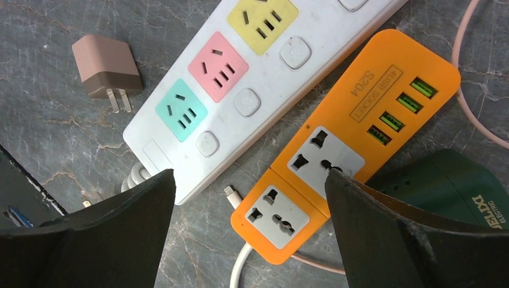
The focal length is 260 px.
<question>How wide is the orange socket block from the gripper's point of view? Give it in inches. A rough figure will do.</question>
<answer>2</answer>
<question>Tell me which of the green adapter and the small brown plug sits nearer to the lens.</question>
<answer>green adapter</answer>
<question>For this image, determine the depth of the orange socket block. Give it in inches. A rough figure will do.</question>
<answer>5</answer>
